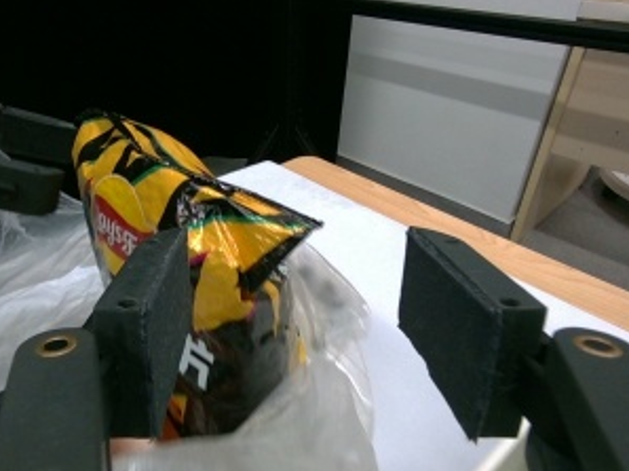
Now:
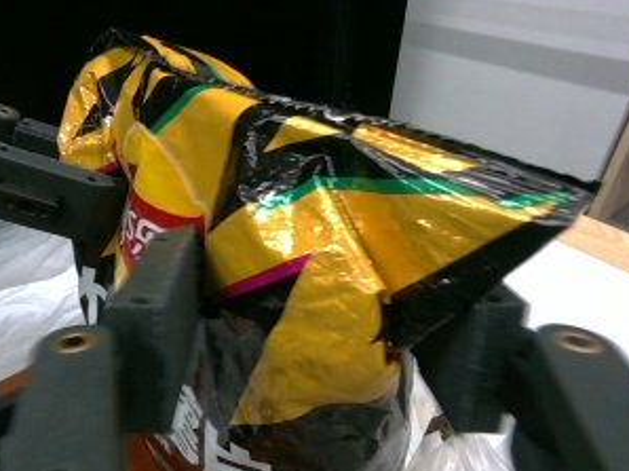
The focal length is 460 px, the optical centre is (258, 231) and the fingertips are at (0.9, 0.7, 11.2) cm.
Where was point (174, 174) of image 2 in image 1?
[137, 207]
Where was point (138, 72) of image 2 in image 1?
[120, 146]
